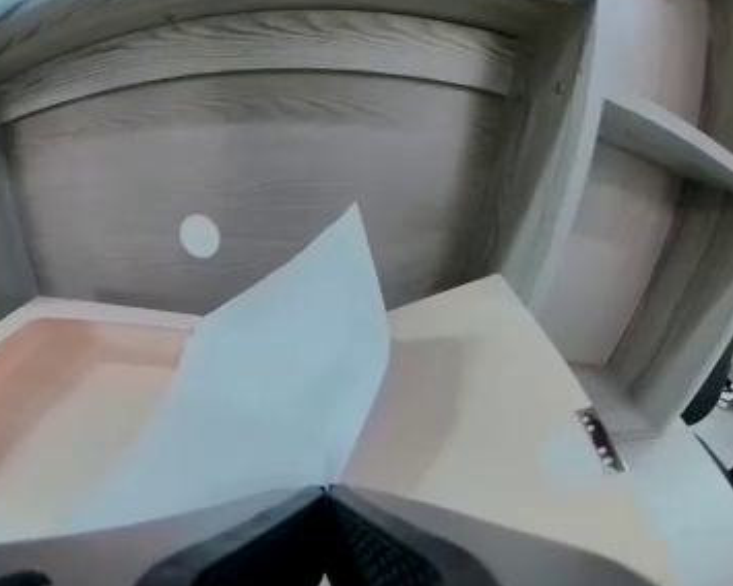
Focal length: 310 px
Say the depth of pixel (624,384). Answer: around 34.9 cm
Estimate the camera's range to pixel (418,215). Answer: around 31.4 cm
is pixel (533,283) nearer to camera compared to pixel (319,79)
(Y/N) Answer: Y
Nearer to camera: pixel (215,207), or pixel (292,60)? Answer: pixel (292,60)
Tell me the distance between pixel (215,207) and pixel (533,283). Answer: around 30.3 cm
